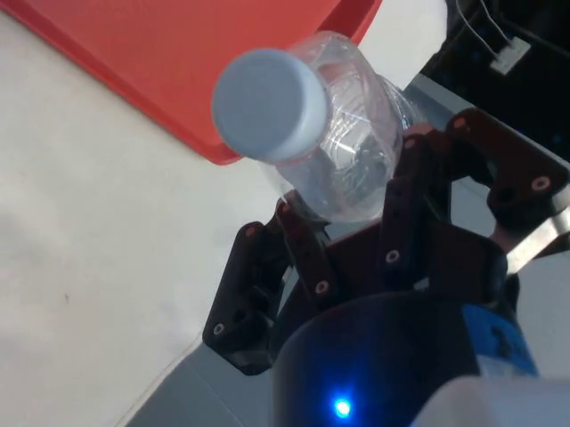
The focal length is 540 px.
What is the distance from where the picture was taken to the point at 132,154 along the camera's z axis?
43.7 centimetres

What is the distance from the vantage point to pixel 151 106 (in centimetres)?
40.7

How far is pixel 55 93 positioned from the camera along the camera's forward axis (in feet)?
1.160

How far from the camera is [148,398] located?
2.433 ft

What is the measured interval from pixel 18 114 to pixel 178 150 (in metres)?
0.150

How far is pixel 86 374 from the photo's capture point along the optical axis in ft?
1.924

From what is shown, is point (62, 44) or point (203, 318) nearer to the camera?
point (62, 44)

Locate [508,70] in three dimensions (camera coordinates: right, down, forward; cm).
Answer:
(84.7, -58.2, 208.4)

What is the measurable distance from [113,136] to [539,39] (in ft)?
6.525

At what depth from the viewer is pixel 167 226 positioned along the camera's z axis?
52.9 cm

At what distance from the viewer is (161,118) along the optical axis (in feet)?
1.360

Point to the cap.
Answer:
[267,104]

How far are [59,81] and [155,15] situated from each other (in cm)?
7.7

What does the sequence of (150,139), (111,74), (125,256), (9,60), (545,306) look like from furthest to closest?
(545,306) > (125,256) > (150,139) > (111,74) > (9,60)

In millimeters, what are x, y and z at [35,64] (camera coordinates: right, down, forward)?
(-152, -96, 331)

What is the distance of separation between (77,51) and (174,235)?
24.1 centimetres

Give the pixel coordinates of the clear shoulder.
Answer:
(357, 170)

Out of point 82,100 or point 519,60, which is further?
point 519,60

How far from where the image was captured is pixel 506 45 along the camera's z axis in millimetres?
2086
